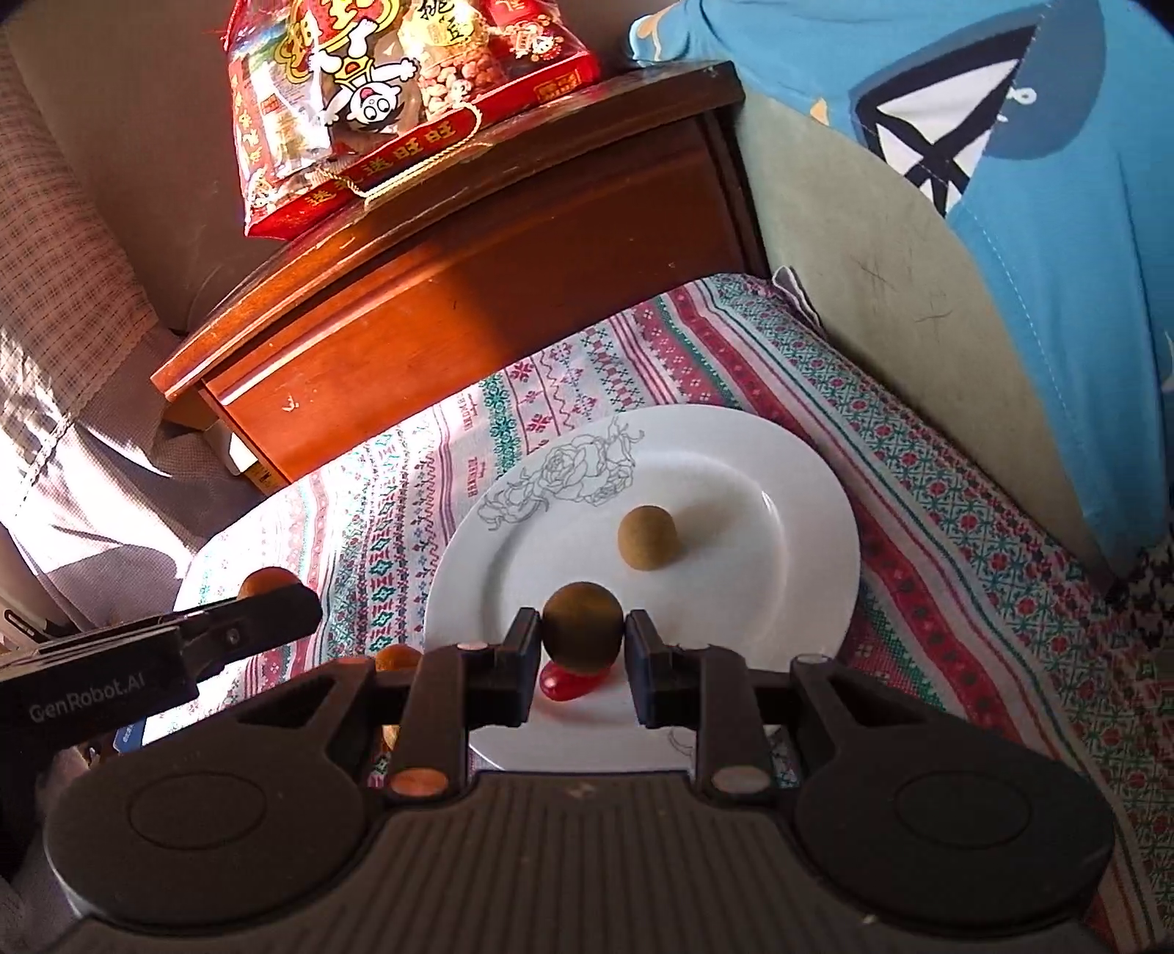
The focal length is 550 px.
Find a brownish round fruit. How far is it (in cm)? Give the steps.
Position in the image: (580, 617)
Opposite edges: (582, 582), (582, 674)
Span in pixels = 674 - 582 = 92 px
Physical span ≈ 2.5 cm
Depth = focal length × physical span / span in pixels = 550 × 2.5 / 92 = 14.9 cm
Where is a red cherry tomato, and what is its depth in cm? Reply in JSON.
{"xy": [560, 687], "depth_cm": 20.9}
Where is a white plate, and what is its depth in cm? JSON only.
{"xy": [764, 581], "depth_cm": 21.7}
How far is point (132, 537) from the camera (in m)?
0.500
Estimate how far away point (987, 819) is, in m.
0.040
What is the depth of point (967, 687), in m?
0.147
